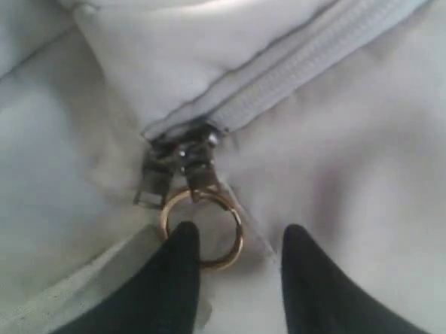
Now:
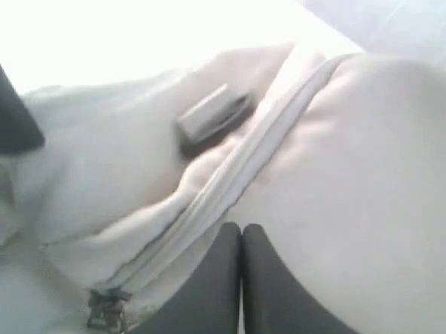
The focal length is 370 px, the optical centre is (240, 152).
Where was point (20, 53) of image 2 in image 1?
out of view
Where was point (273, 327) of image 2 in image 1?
on the gripper
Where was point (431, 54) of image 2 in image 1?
out of view
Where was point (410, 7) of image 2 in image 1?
out of view
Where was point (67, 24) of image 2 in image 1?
out of view
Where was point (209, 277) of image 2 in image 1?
on the gripper
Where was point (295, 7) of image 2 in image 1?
out of view
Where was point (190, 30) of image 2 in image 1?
out of view
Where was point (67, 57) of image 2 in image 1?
out of view
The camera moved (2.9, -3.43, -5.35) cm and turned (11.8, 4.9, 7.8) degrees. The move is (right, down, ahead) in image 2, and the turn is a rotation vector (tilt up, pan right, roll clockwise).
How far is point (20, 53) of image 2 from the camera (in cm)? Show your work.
Same point in image 1: out of view, so can't triangulate
Depth by eye ≈ 44.9 cm
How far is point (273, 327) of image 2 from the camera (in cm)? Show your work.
Same point in image 1: it moves with the camera, so can't triangulate
Depth by eye ≈ 6.5 cm
